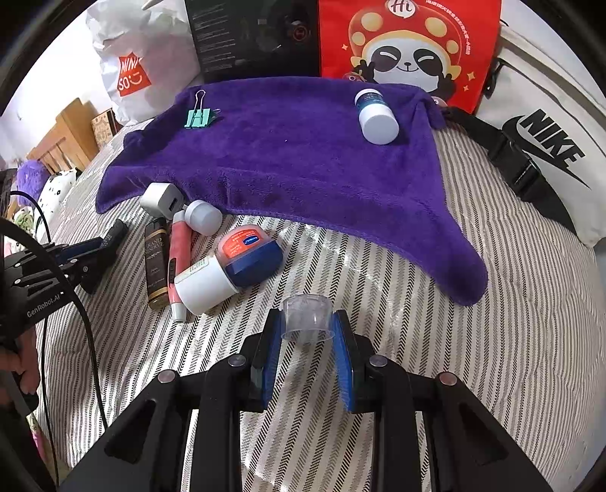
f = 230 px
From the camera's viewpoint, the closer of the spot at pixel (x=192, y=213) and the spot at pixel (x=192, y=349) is the spot at pixel (x=192, y=349).
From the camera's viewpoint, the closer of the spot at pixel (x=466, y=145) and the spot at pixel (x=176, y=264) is the spot at pixel (x=176, y=264).
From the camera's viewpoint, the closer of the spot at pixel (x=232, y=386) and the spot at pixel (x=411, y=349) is the spot at pixel (x=232, y=386).
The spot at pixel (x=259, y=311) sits 13.7 cm from the camera.
